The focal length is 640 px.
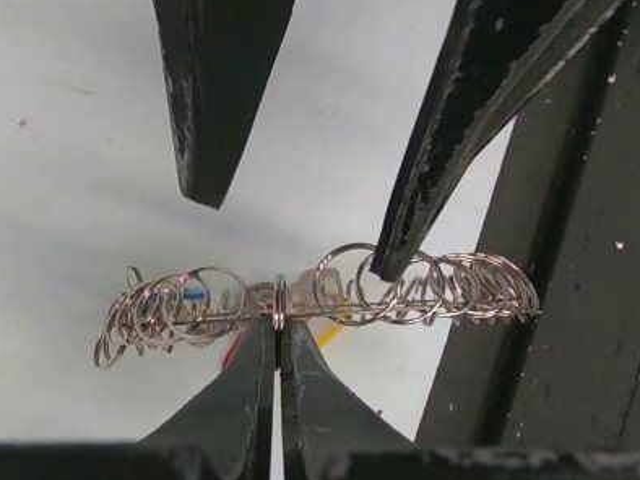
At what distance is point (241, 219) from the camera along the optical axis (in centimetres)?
33.2

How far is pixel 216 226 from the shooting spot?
330 millimetres

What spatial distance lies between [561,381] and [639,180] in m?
0.12

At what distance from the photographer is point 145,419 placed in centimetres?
31.9

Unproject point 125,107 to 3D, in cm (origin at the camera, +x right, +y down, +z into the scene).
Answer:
(-10.3, -7.0, 33.2)

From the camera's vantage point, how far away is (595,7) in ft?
0.31

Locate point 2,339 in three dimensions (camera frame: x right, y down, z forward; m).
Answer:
(-0.164, 0.052, 0.316)

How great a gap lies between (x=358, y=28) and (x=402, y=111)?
0.05 meters

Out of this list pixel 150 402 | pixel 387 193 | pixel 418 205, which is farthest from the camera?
pixel 387 193

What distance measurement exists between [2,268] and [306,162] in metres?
0.17

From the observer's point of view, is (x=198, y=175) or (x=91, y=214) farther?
(x=91, y=214)

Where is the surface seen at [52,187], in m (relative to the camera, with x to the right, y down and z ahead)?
(-0.140, -0.028, 0.325)

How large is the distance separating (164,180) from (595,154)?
230 mm

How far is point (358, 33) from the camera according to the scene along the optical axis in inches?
13.62

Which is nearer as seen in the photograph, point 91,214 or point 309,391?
point 309,391

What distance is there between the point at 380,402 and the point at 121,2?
9.98 inches

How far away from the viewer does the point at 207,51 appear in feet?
0.36

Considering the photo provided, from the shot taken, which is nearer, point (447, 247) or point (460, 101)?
point (460, 101)

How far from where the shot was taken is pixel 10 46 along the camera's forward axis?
0.33m

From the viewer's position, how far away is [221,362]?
32.6 centimetres

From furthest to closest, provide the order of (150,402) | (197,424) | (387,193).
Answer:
1. (387,193)
2. (150,402)
3. (197,424)

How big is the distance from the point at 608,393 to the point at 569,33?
0.949 ft

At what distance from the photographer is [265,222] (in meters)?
0.33
